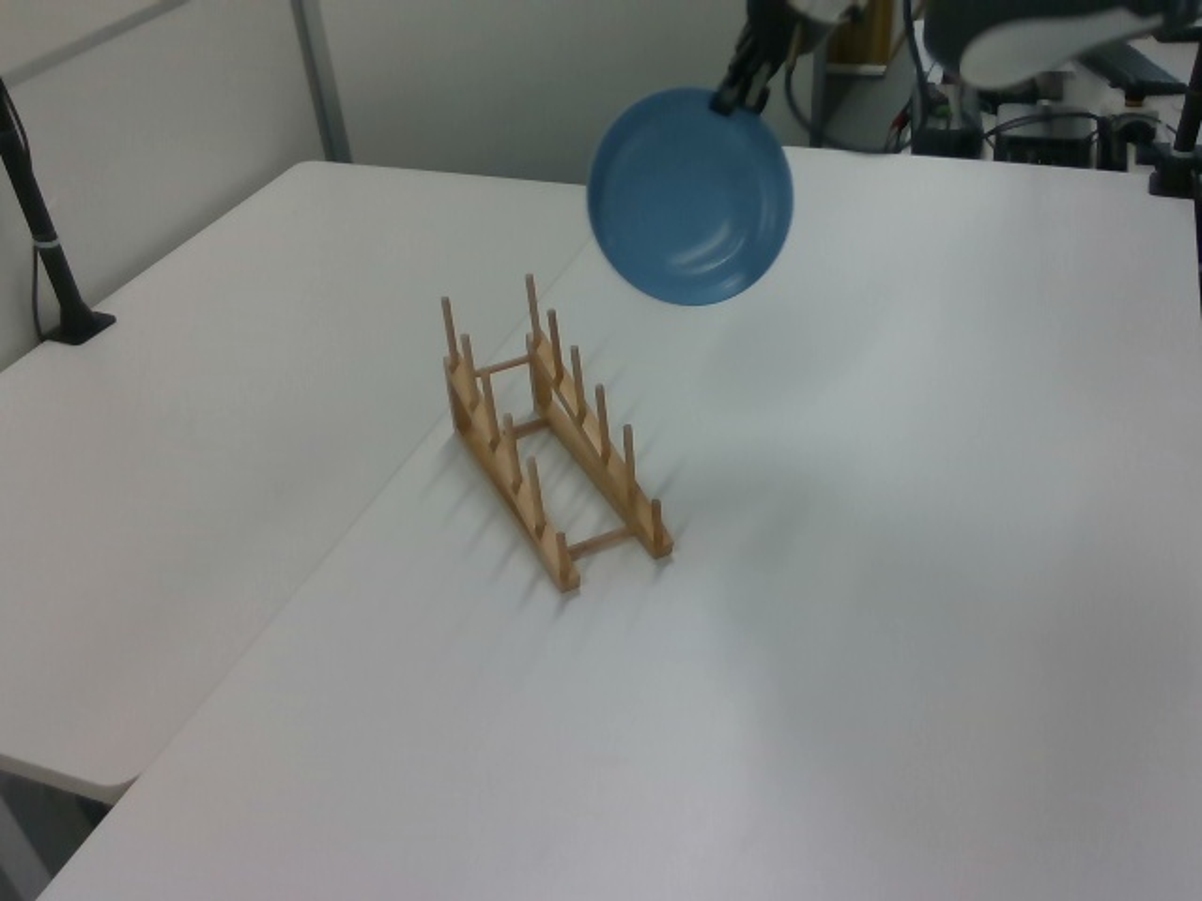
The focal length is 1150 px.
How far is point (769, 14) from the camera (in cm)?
91.2
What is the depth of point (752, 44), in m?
0.96
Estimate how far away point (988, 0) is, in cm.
76.6
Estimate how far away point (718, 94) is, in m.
1.04
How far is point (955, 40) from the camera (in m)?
0.79
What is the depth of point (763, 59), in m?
0.95
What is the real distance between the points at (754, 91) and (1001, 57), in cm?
23.0
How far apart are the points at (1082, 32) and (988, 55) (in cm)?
6.3
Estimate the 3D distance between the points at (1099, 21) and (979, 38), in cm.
8.0
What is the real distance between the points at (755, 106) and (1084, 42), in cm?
26.8
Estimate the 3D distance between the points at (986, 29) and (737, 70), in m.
0.27
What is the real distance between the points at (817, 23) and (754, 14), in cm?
5.5
